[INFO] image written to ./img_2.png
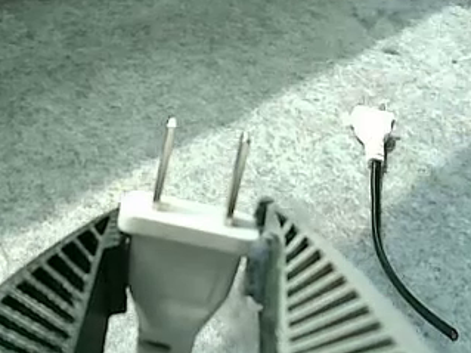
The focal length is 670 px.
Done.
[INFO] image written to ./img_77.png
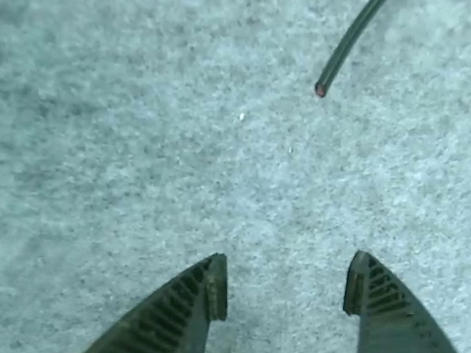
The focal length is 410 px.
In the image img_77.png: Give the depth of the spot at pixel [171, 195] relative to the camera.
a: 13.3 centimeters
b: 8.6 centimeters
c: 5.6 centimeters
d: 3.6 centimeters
a
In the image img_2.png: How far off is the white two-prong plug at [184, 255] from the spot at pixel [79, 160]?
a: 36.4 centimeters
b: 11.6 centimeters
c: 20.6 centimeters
c
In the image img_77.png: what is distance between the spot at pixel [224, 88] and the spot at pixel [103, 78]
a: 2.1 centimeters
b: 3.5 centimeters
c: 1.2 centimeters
b
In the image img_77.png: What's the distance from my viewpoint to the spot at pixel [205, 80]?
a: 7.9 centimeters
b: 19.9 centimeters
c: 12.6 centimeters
c
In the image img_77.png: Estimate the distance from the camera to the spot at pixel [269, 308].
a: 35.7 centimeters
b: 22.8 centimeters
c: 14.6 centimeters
c
